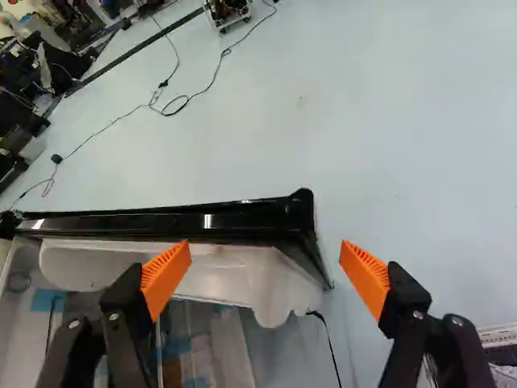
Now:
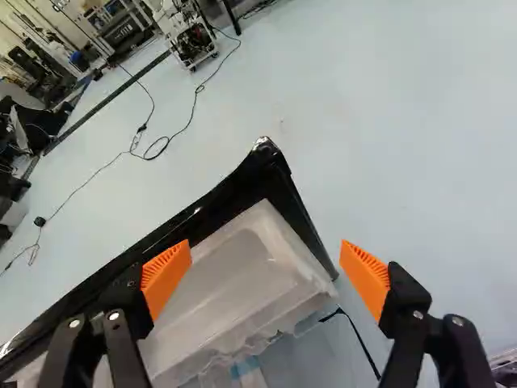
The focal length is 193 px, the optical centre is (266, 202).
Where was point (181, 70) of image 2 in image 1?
[210, 30]
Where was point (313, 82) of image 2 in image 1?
[341, 62]
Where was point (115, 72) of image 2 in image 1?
[145, 23]
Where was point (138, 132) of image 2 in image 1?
[159, 87]
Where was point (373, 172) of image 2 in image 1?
[378, 159]
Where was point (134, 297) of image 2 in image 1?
on the gripper
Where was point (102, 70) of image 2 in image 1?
[132, 20]
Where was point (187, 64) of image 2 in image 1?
[217, 24]
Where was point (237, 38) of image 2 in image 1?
[273, 5]
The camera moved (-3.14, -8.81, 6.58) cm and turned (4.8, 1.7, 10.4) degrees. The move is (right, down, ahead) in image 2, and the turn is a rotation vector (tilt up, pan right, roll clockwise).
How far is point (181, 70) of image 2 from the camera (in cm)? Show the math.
In image 1: (210, 30)
Lens distortion: small
Without the rotation = (210, 30) rotated by (-4.8, -1.7, -10.4) degrees = (180, 68)
Shift in y = 68 − 70 = -2 px, too small to triangulate
Estimated depth ≈ 269.6 cm
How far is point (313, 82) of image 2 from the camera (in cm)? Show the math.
In image 1: (341, 62)
Lens distortion: small
Without the rotation = (341, 62) rotated by (-4.8, -1.7, -10.4) degrees = (307, 77)
Shift in x = 307 − 313 = -6 px, too small to triangulate
Estimated depth ≈ 151.2 cm
